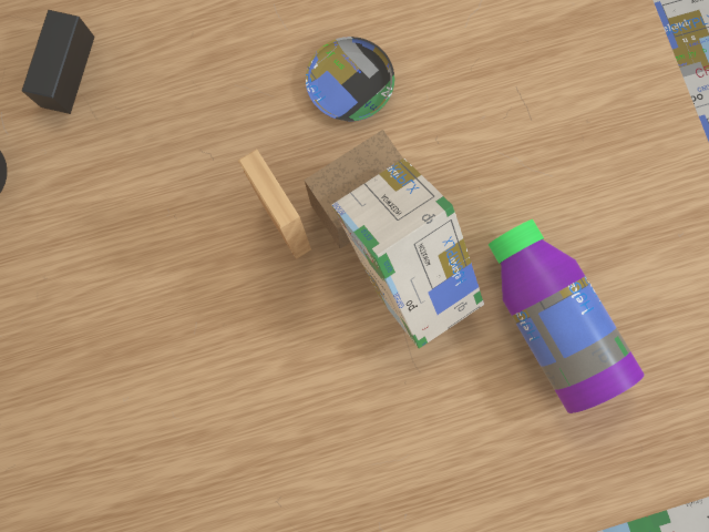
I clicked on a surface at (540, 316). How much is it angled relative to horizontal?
40°

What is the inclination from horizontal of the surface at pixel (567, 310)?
4°

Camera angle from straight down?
9°

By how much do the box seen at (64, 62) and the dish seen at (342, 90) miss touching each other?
0.143 meters

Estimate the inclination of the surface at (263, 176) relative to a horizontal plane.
0°

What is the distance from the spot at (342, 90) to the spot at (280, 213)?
0.140 meters

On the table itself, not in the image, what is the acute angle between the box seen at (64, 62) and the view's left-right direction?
77°

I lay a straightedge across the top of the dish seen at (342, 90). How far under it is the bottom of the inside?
0.006 meters

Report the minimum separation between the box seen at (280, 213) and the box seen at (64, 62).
0.139 meters

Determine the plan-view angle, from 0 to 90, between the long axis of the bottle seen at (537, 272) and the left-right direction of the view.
62°

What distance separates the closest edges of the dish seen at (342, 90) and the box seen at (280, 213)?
0.059 meters

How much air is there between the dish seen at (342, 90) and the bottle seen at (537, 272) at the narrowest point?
0.110 meters

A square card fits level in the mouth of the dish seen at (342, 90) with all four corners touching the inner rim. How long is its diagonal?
0.054 meters

